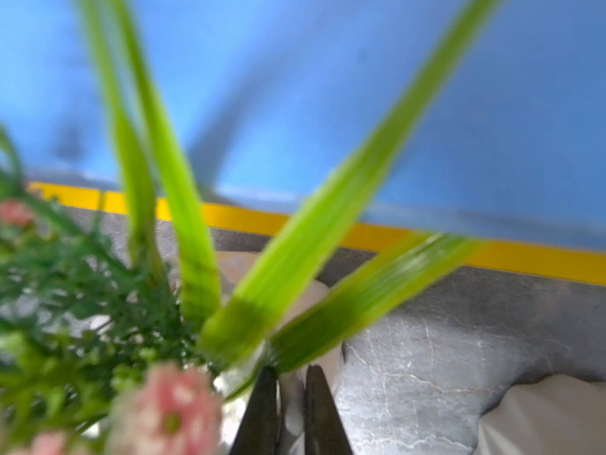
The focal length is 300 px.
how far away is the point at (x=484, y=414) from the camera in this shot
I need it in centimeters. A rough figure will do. 15
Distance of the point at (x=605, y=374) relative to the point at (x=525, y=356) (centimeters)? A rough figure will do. 3
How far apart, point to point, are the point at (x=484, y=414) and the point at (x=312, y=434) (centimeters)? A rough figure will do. 12
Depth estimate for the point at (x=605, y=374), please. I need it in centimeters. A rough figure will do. 14
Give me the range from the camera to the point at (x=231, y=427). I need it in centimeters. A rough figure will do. 14
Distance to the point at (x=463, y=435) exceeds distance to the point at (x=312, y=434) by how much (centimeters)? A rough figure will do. 8
